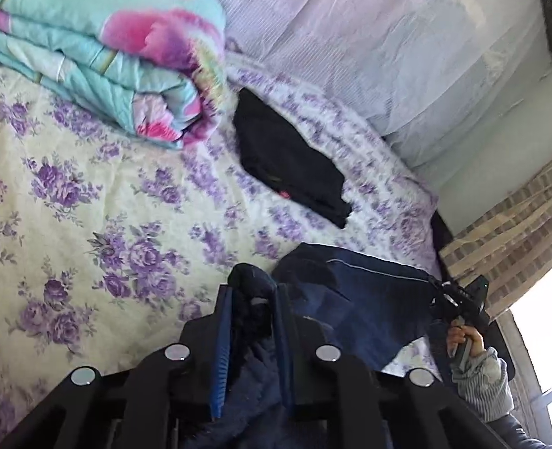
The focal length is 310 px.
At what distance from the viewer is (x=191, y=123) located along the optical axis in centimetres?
32.3

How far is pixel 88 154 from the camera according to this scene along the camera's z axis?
0.738ft

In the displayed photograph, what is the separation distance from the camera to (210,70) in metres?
0.282

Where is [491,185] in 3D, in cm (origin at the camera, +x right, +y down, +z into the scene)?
(89.3, -15.3, 101.7)

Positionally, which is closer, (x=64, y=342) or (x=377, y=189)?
(x=64, y=342)

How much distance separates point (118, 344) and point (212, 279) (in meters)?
0.107

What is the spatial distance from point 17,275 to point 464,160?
54.48 inches

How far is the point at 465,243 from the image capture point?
35.64 inches

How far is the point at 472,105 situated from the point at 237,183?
37.34 inches

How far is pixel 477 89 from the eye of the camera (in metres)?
0.807

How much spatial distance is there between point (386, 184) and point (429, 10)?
54.1 centimetres

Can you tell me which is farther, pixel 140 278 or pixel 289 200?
pixel 289 200

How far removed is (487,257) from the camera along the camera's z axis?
84.6 cm

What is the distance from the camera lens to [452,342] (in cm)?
55.1

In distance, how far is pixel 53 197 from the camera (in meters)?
0.182

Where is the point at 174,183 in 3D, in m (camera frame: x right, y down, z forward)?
(-0.100, -0.041, 0.288)

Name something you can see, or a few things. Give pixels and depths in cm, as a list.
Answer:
- folded quilt [73,43]: 20.5 cm
- bed [8,172]: 15.2 cm

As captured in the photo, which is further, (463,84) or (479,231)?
(479,231)
